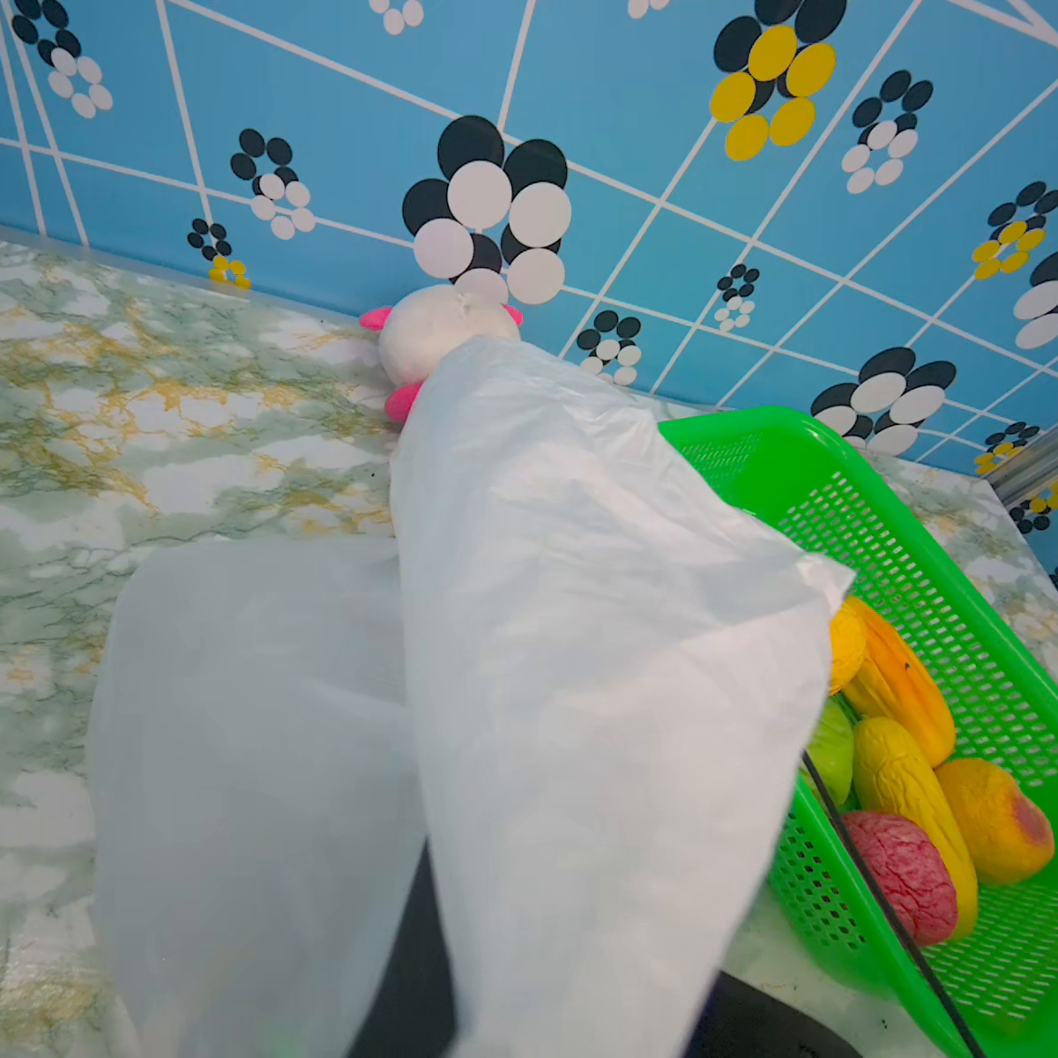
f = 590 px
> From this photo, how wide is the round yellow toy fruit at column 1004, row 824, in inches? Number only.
2.0
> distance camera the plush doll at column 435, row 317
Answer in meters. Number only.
0.475
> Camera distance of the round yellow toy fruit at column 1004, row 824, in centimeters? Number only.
38.5
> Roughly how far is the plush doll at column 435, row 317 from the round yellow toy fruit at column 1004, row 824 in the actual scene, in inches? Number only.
20.0
